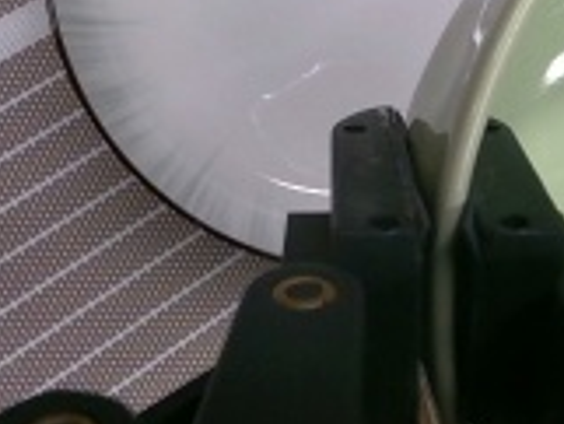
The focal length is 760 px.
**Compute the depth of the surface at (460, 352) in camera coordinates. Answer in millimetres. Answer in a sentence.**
The photo places the surface at (460, 352) at a depth of 83 millimeters.

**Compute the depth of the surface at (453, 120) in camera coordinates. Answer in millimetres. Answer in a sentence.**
The photo places the surface at (453, 120) at a depth of 84 millimeters.

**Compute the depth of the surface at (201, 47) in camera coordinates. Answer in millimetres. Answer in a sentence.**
The photo places the surface at (201, 47) at a depth of 234 millimeters.

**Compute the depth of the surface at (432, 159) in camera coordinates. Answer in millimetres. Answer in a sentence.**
The photo places the surface at (432, 159) at a depth of 89 millimeters.

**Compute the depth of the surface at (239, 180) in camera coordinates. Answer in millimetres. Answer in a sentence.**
The photo places the surface at (239, 180) at a depth of 230 millimeters.

